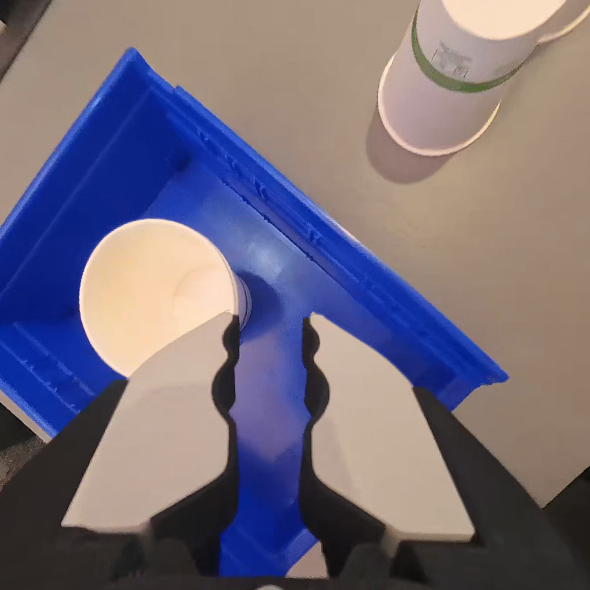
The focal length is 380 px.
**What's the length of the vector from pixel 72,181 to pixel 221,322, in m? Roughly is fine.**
0.20 m.

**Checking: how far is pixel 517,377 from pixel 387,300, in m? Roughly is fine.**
0.15 m.

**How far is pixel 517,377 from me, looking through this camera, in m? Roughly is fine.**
0.31 m.

